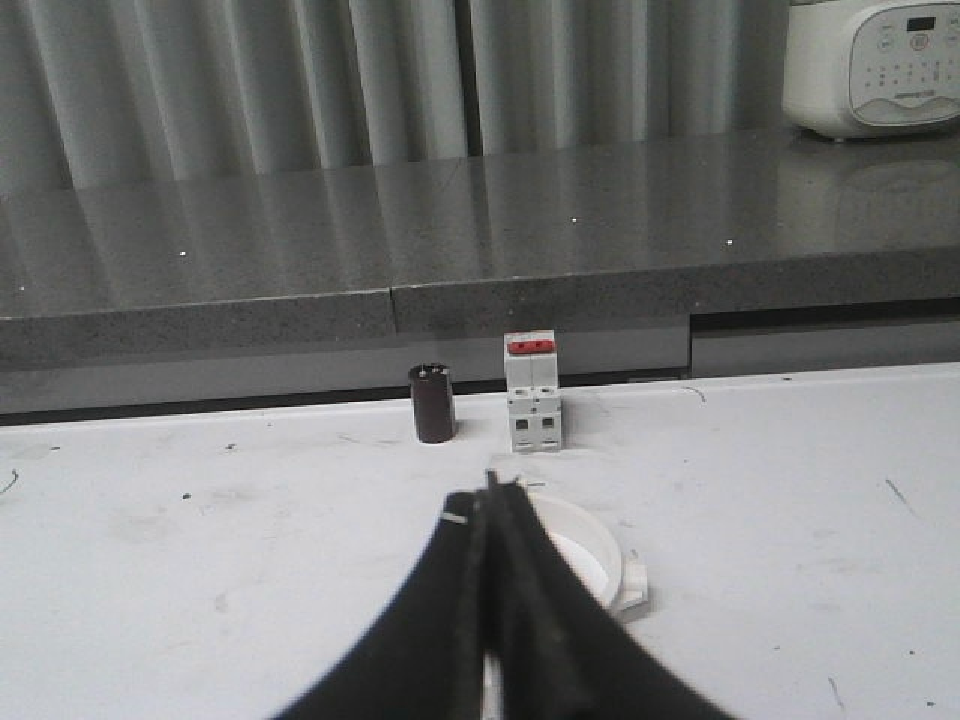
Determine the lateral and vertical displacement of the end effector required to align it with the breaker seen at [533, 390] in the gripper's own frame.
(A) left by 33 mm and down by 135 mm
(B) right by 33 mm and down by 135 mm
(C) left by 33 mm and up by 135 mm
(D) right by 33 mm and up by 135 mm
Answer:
B
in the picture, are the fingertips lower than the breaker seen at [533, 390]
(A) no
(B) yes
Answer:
B
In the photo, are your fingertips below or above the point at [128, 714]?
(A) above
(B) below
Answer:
A
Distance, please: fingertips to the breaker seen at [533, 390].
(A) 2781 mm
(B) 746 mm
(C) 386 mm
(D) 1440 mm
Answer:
C
